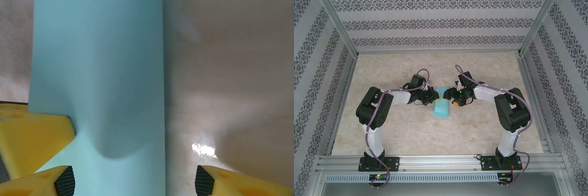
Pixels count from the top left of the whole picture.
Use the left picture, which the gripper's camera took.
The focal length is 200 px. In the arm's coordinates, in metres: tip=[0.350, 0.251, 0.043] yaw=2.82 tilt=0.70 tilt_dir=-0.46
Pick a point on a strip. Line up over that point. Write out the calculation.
Strip: pixel (104, 78)
Where the gripper would land: (163, 150)
Error right in the image ≈ -0.032 m
Error up in the image ≈ 0.040 m
Image right, in the arm's axes = (cos(yaw), sin(yaw)) = (cos(2.82), sin(2.82)) = (-0.949, 0.316)
Image up, in the arm's axes = (-sin(yaw), cos(yaw)) = (-0.316, -0.949)
Move = error right · image right + error up · image up = -0.032 · (-0.949, 0.316) + 0.040 · (-0.316, -0.949) = (0.018, -0.048) m
Goal = tip + move = (0.350, 0.251) + (0.018, -0.048) = (0.368, 0.203) m
Length of the move = √(0.018² + (-0.048)²) = 0.051 m
Lined up before the move (within 0.02 m)? 0.051 ≥ 0.02, so no
